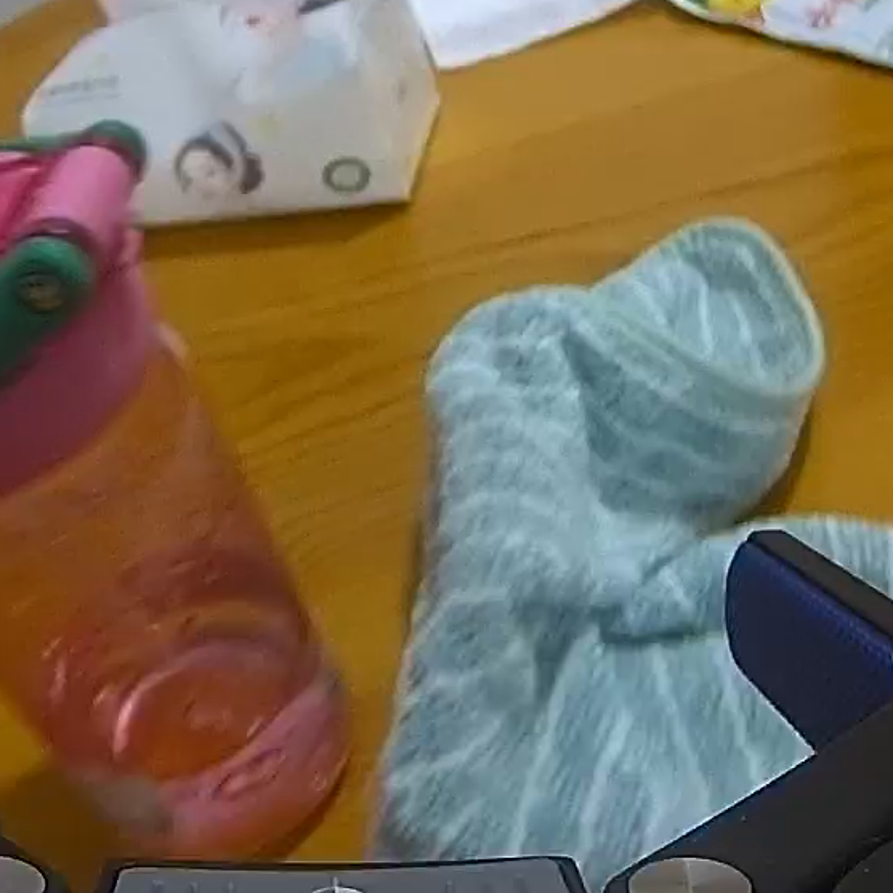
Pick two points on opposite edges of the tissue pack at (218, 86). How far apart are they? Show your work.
Physical size ≈ 17.4 cm
Edge pixels: (26, 103), (433, 68)
Size in pixels = √((433 - 26)² + (103 - 68)²) = 409 px
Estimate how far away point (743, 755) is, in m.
0.226
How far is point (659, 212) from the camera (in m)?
0.423
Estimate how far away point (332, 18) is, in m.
0.457
